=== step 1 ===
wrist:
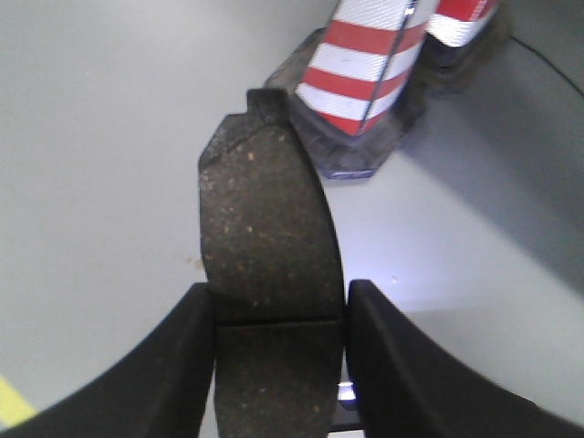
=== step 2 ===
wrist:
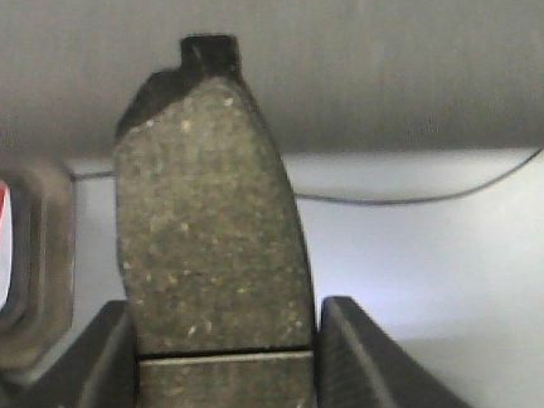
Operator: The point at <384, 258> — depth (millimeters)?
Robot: Around 1092 mm.
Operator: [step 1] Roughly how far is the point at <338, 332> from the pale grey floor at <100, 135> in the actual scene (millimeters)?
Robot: My estimate is 1115 mm.
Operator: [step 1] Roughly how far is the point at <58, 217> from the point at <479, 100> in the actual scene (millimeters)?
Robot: 1032 mm
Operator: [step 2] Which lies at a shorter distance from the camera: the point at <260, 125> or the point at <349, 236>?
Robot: The point at <260, 125> is nearer.
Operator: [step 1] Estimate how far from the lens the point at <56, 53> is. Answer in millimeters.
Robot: Close to 1154 mm.
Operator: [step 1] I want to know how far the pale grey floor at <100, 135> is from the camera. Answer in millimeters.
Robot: Looks like 1112 mm.
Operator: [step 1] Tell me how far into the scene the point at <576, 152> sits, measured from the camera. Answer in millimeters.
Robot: Depth: 1110 mm.
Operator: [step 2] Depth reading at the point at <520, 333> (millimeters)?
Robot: The camera is 1035 mm from the point at <520, 333>.
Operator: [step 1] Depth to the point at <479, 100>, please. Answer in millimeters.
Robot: Its depth is about 1067 mm.
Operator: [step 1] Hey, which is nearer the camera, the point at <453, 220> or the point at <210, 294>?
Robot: That would be the point at <210, 294>.
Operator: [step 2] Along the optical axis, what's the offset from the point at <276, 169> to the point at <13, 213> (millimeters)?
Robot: 922 mm, approximately.
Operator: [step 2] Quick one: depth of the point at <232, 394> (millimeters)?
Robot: I'd estimate 116 mm.
